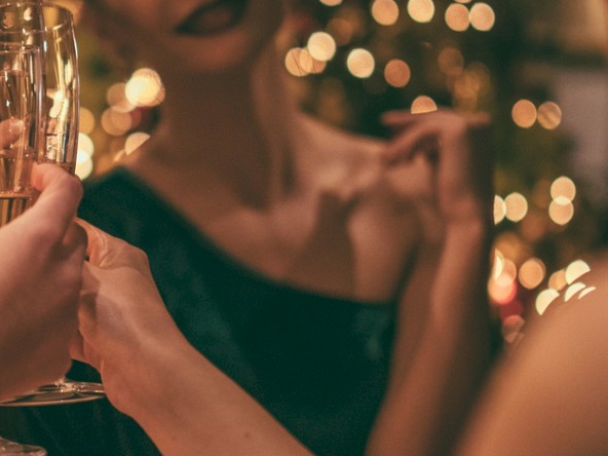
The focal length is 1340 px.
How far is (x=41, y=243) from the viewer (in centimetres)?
68

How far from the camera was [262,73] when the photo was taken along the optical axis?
1.64 meters

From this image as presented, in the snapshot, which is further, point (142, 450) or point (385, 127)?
point (385, 127)

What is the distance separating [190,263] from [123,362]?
2.10 ft

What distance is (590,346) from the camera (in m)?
0.66

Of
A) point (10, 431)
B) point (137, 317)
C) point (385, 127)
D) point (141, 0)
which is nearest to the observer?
point (137, 317)

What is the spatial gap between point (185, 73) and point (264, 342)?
1.08 feet

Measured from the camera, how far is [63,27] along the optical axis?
89cm

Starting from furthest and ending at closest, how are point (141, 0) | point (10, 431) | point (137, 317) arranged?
1. point (141, 0)
2. point (10, 431)
3. point (137, 317)

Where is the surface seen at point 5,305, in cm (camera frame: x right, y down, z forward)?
(-15, 4, 66)

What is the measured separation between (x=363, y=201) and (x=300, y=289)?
0.47 ft

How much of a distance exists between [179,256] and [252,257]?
0.10 meters

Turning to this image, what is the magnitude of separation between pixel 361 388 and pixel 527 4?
812mm

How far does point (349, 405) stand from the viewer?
159 centimetres

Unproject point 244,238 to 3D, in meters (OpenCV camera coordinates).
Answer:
(-0.07, 0.01, 1.64)

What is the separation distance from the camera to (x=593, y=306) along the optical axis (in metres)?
0.67

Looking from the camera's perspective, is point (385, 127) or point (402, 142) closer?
point (402, 142)

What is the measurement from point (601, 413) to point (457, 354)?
99 centimetres

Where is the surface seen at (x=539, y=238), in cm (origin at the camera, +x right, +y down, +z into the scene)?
(35, 2, 216)

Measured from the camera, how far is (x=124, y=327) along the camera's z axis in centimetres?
94

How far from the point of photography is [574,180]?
85.9 inches

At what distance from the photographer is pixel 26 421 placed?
1.31m
